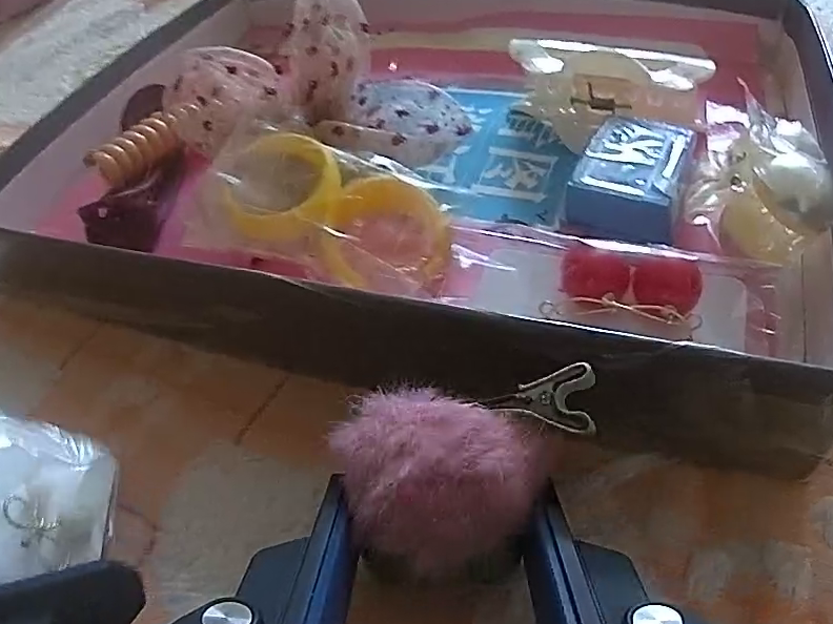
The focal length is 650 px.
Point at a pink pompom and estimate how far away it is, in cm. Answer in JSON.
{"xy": [443, 480], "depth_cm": 10.3}
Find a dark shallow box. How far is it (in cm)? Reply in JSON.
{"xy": [683, 399], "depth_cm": 11.9}
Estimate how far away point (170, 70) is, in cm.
29.7
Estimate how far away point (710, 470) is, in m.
0.13
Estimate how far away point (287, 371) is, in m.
0.17
